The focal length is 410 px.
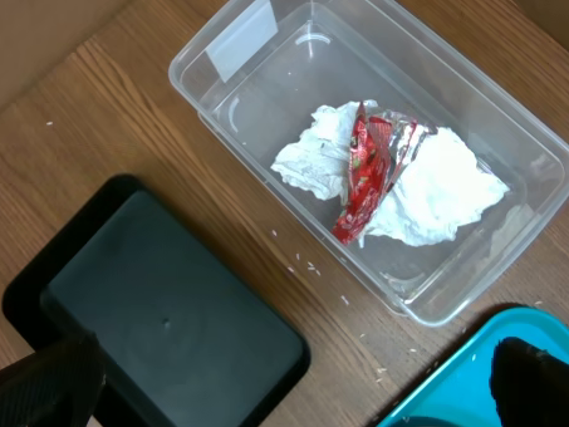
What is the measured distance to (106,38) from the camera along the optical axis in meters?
0.488

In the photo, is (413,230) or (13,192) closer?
(413,230)

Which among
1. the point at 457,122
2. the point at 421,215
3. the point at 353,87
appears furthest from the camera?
the point at 353,87

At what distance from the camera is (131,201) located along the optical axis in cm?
45.0

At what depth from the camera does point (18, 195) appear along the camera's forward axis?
46.9 centimetres

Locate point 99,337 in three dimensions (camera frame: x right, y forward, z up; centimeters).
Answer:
(-19.2, 43.2, -12.9)

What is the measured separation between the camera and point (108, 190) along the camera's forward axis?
43.7cm

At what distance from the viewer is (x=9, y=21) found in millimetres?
415

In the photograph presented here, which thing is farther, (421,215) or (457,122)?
(457,122)

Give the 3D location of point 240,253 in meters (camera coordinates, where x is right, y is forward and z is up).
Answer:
(-0.046, 0.433, -0.041)

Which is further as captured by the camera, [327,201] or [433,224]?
[327,201]

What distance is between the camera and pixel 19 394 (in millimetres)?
70

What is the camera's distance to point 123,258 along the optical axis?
1.450ft

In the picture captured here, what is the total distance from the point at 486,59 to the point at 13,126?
1.792 feet

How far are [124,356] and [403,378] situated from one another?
0.283m

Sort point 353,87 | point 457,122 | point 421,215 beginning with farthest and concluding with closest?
point 353,87 > point 457,122 > point 421,215

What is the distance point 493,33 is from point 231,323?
0.426m

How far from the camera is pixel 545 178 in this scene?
34.3cm

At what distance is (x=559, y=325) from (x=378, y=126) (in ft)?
0.839

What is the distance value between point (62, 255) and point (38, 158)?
0.397 ft

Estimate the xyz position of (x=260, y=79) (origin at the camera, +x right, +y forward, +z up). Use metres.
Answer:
(-0.026, 0.457, 0.150)

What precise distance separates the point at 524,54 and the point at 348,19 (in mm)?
199

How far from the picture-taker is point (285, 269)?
42.5cm
